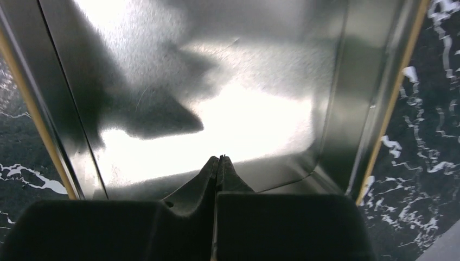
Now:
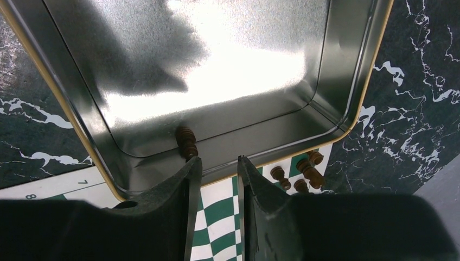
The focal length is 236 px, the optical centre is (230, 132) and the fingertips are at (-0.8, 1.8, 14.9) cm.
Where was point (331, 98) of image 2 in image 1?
[330, 170]
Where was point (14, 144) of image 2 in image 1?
[3, 210]
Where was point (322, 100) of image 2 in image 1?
[323, 171]
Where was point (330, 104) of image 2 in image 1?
[331, 177]
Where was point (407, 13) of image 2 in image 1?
[401, 95]
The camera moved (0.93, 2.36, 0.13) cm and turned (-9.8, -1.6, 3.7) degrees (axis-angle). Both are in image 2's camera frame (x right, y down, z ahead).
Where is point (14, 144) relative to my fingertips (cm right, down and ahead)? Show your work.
In image 1: (3, 210)
Lens distortion: small
Without the rotation = (3, 210) rotated by (9.8, 1.6, -3.7) degrees = (29, 179)
Shift in y = 179 − 144 = 35 px
Pixels from centre = 179 − 132 = 47 px
Depth = (focal length × move down − pixels from centre × move ahead) ÷ shift = (236 × 2.36 − 47 × 0.13) ÷ 35 = (556.96 − 6.11) ÷ 35 = 550.85 ÷ 35 = 15.7 cm
Right of the camera = (x − centre x) × depth ÷ focal length = (14 − 230) × 15.7 ÷ 236 = -14.4 cm
Down from the camera = (y − centre y) × depth ÷ focal length = (144 − 132) × 15.7 ÷ 236 = 0.8 cm
From the fingertips = (right, down, depth) − fingertips = (-14.4, 0.8, 15.7) − (-0.8, 1.8, 14.9) = (-13.6, -1.0, 0.8) cm
If I closed now, would that point be between the fingertips? no
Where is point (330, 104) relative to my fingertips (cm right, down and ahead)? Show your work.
In image 1: (331, 177)
Lens distortion: small
Without the rotation = (331, 177) rotated by (9.8, 1.6, -3.7) degrees = (339, 130)
Shift in y = 130 − 104 = 26 px
Pixels from centre = 130 − 132 = -2 px
Depth = (focal length × move down − pixels from centre × move ahead) ÷ shift = (236 × 2.36 − (-2) × 0.13) ÷ 26 = (556.96 − (-0.26)) ÷ 26 = 557.22 ÷ 26 = 21.4 cm
Right of the camera = (x − centre x) × depth ÷ focal length = (330 − 230) × 21.4 ÷ 236 = 9.1 cm
Down from the camera = (y − centre y) × depth ÷ focal length = (104 − 132) × 21.4 ÷ 236 = -2.5 cm
From the fingertips = (right, down, depth) − fingertips = (9.1, -2.5, 21.4) − (-0.8, 1.8, 14.9) = (9.9, -4.3, 6.5) cm
If I closed now, would that point be between the fingertips? no
